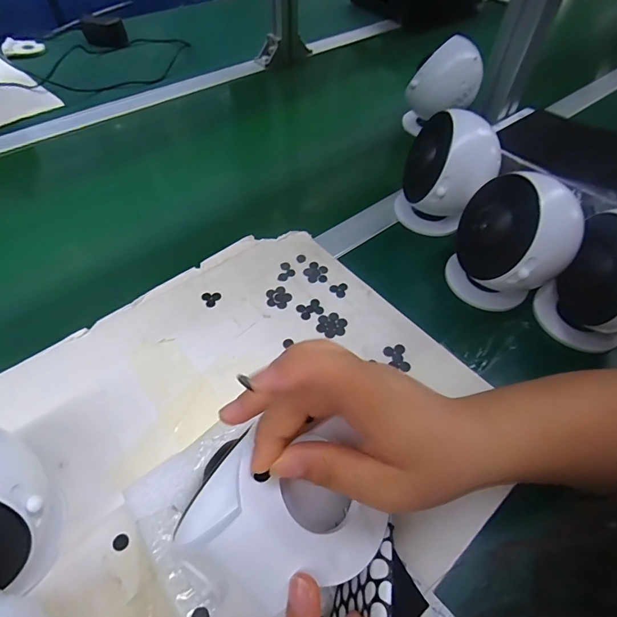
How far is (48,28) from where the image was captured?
0.892 meters

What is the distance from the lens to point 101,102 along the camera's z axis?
67.5cm

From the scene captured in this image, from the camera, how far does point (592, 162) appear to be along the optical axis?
0.561m

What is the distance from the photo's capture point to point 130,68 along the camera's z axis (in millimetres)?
725

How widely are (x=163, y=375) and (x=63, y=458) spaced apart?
96 mm

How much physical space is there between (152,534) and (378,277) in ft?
1.364

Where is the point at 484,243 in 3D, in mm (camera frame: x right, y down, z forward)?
(163, -61, 374)

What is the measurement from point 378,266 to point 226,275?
8.95 inches

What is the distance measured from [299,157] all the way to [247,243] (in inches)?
20.56

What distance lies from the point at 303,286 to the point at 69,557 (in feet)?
0.955

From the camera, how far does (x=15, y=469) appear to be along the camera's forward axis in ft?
0.761

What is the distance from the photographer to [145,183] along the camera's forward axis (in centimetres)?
117.4

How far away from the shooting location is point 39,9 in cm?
86.8

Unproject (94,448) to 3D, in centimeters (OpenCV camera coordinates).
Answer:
(-17.1, 11.2, 32.2)

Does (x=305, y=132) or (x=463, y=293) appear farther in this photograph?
(x=305, y=132)

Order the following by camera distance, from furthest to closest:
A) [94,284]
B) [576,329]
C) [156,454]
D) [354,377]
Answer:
[94,284], [576,329], [156,454], [354,377]

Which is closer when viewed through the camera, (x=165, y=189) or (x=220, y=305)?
(x=220, y=305)

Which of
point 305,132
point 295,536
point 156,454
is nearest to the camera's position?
point 295,536

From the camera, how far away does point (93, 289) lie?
1202 mm

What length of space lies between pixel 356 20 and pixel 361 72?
0.415ft

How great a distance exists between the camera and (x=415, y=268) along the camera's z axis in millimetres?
524

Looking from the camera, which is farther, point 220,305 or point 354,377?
point 220,305

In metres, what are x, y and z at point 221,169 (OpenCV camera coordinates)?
(-0.278, -0.446, 1.289)
